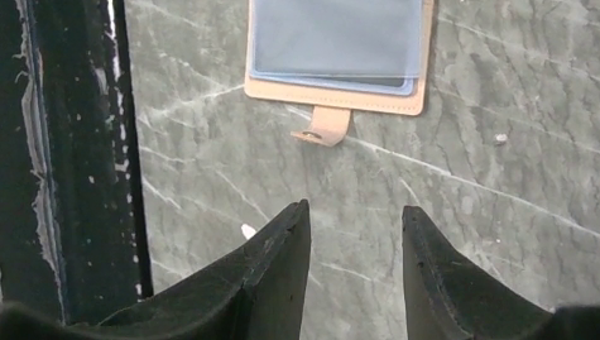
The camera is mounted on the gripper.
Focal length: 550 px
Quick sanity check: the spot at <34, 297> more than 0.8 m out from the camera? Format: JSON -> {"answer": false}
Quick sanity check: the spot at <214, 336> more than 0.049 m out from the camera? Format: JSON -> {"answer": true}
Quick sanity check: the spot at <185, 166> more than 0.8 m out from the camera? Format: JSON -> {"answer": false}
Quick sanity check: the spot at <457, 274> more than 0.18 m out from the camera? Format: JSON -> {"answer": false}
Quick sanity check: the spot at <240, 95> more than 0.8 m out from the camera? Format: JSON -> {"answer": false}
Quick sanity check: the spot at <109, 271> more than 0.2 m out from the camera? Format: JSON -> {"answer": true}
